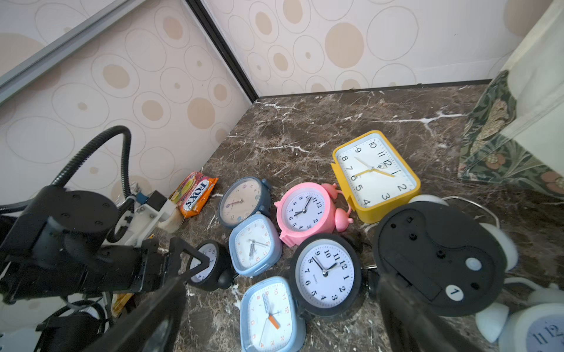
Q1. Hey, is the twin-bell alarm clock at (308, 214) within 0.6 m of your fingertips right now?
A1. yes

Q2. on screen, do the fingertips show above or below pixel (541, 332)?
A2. above

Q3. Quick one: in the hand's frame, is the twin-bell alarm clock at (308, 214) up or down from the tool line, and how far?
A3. 0.132 m down

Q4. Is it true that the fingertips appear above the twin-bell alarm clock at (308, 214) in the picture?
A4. no

